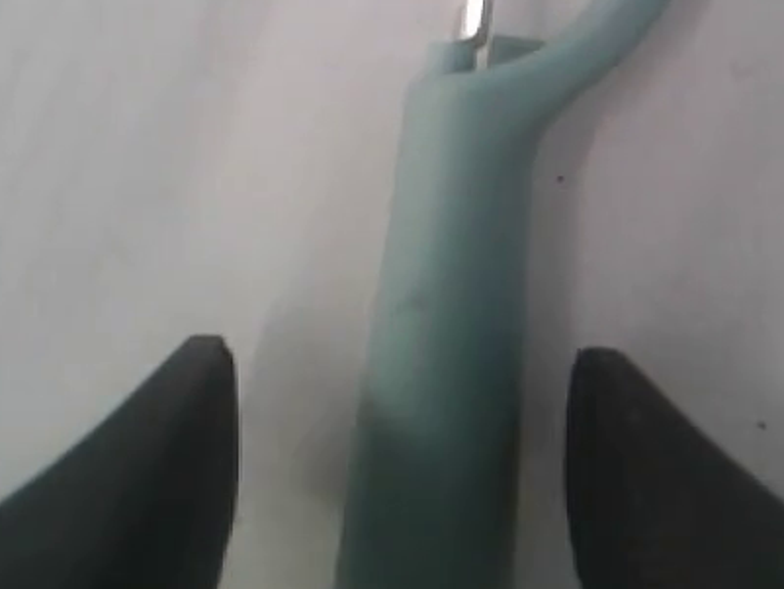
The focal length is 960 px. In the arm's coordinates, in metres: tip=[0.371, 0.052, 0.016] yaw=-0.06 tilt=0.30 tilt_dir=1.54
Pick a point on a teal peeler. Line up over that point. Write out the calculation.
Teal peeler: at (460, 323)
Spot straight below the gripper: (401, 424)
Error right in the picture ≈ 0.007 m
Error up in the picture ≈ 0.013 m
Picture right, in the arm's axes = (cos(yaw), sin(yaw)) = (cos(-0.06), sin(-0.06)) = (0.998, -0.060)
Picture up, in the arm's axes = (-sin(yaw), cos(yaw)) = (0.060, 0.998)
Move = error right × picture right + error up × picture up = 0.007 × (0.998, -0.060) + 0.013 × (0.060, 0.998) = (0.008, 0.013) m
New position = tip + move = (0.371, 0.052) + (0.008, 0.013) = (0.379, 0.065) m
Distance to move = √(0.008² + 0.013²) = 0.015 m
Lined up already (within 0.02 m)? 0.015 < 0.02, so yes
